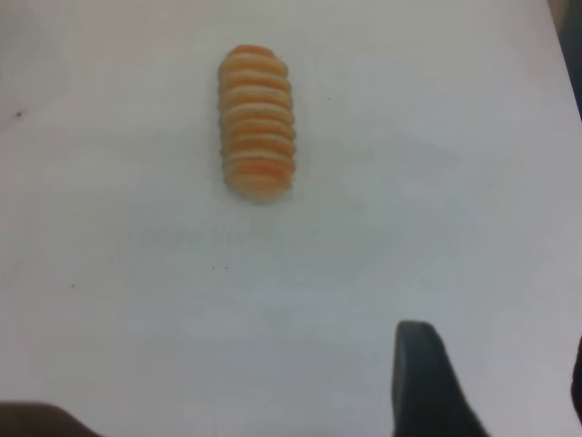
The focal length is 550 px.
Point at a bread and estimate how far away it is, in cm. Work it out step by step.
Location: (257, 120)
Endpoints: (220, 124), (294, 121)
Apparent span = sqrt((294 - 220)**2 + (124 - 121)**2) = 74 px
Actual span ~ 6.3 cm
Depth = focal length * actual span / apparent span = 550 * 6.3 / 74 = 46.8 cm
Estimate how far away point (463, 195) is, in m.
0.488
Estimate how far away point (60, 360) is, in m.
0.406
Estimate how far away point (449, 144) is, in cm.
51.1
